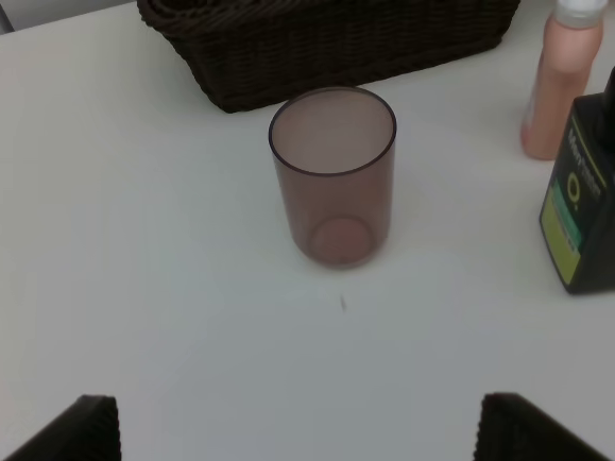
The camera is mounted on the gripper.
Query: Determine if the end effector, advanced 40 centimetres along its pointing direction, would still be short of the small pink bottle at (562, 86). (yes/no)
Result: No.
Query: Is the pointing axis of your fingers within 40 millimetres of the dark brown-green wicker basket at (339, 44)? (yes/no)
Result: No.
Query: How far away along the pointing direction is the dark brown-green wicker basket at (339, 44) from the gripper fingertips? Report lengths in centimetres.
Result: I'd say 37.2 centimetres.
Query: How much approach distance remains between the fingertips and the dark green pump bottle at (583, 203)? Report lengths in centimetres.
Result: I'd say 20.4 centimetres.
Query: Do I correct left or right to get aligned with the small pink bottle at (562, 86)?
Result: Should be right.
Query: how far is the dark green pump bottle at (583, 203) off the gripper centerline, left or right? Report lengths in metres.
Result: That's 0.148 metres right.
